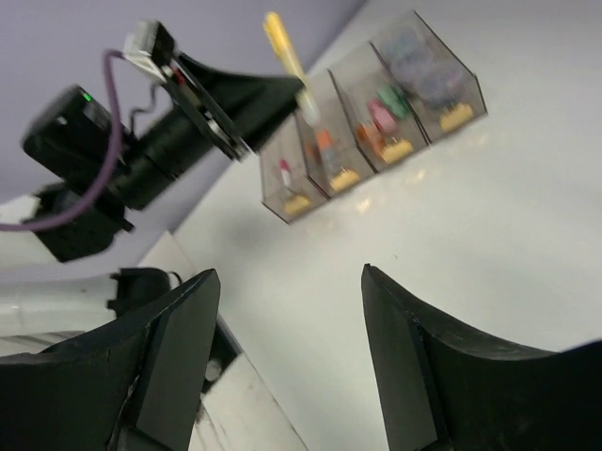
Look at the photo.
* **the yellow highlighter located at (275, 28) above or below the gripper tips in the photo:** above
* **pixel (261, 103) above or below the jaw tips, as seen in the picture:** above
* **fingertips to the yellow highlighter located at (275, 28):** 294 millimetres
